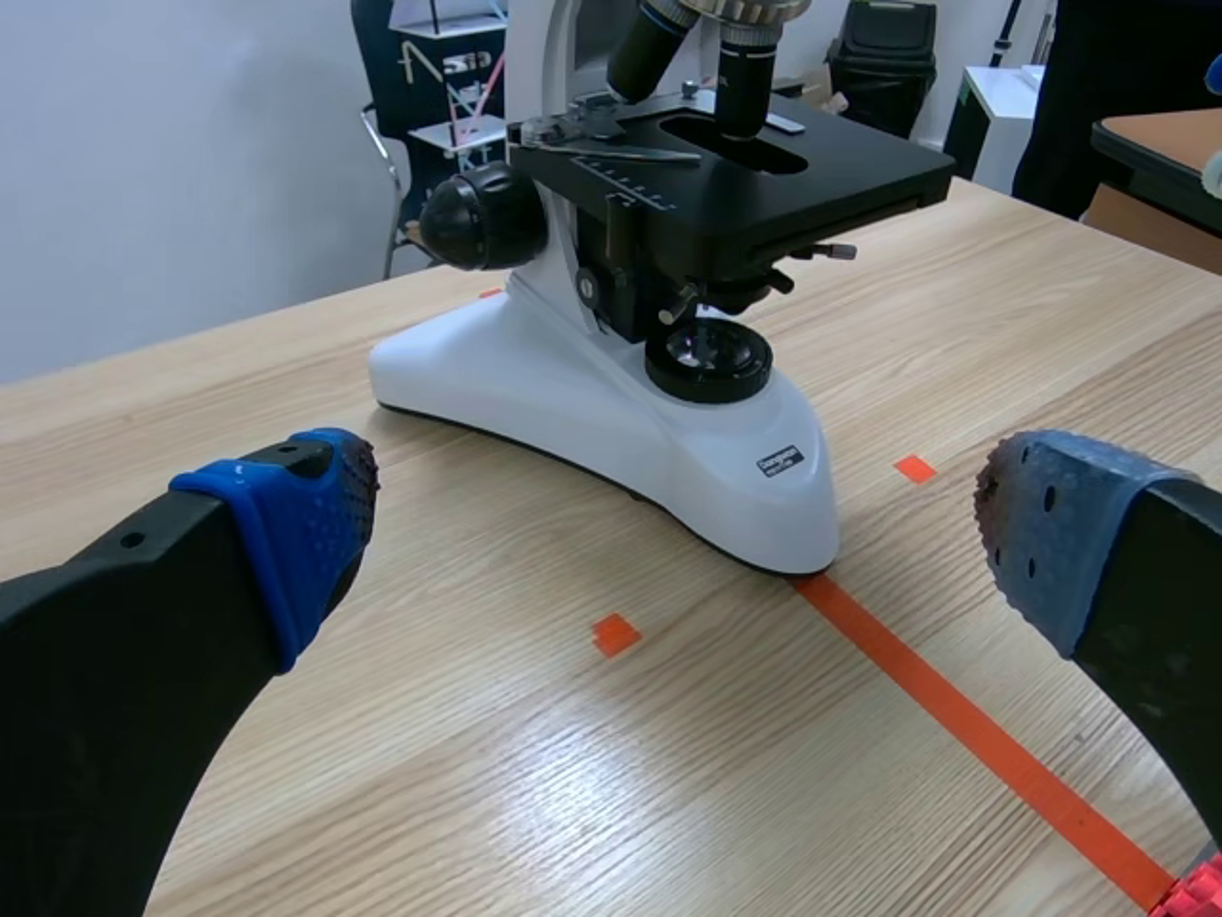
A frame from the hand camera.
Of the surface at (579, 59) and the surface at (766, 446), the surface at (766, 446) is lower.
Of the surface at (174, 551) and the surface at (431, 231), the surface at (174, 551) is higher.
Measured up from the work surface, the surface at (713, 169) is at 0.185 m.
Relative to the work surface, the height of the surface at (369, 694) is 0.000 m.
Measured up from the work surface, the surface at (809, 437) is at 0.058 m.
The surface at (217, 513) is 0.232 m above the work surface.
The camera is 0.291 m above the work surface.
